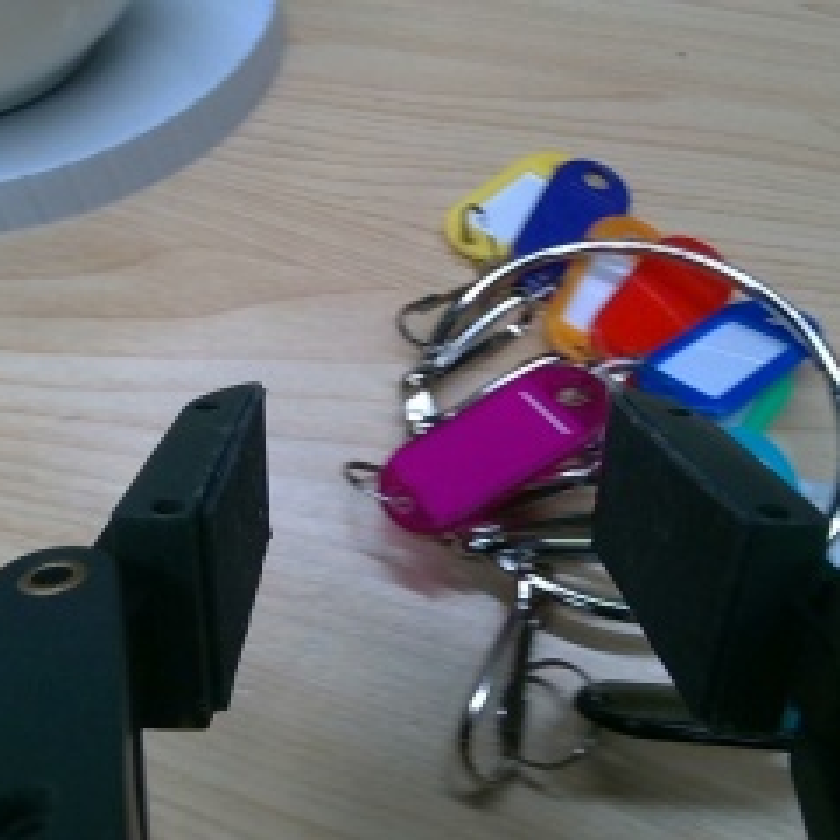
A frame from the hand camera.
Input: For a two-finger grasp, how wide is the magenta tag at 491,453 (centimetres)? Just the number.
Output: 2.0
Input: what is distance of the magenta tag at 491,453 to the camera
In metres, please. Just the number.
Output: 0.141
